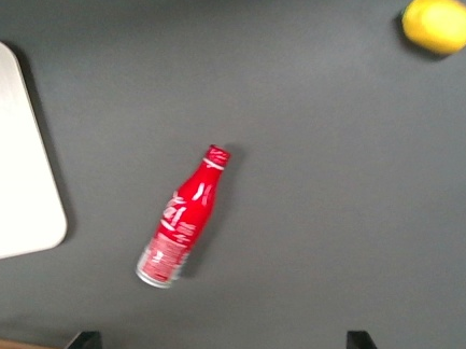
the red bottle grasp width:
48 mm.
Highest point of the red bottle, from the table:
51 mm.
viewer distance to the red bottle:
481 mm.
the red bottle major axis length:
185 mm.
